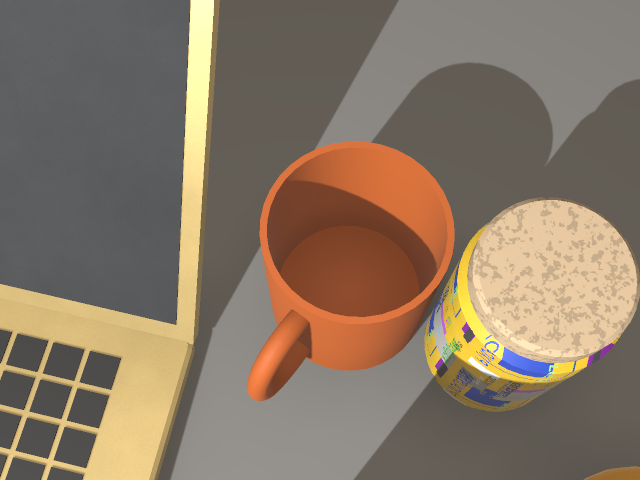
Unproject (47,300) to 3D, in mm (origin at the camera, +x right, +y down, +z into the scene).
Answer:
(-137, 30, 411)

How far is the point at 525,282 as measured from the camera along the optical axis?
30.1cm

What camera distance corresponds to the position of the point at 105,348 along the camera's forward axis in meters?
0.407

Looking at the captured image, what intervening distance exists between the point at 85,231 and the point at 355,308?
0.463 ft

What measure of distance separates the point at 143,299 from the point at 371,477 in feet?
0.464

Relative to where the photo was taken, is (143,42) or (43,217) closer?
(143,42)

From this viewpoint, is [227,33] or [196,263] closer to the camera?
[196,263]

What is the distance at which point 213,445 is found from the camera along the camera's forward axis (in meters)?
0.406

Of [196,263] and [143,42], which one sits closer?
[143,42]

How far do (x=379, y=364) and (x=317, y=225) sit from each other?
79mm

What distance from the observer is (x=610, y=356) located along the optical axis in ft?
1.386

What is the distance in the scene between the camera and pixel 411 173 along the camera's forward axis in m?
0.356

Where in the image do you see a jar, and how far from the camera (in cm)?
(531, 304), 29.9 cm

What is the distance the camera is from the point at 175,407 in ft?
1.313

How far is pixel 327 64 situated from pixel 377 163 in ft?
0.447

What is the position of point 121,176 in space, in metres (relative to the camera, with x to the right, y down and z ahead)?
(-0.087, -0.028, 0.358)

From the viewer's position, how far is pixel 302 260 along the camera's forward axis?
0.435m

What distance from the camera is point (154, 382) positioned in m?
0.402
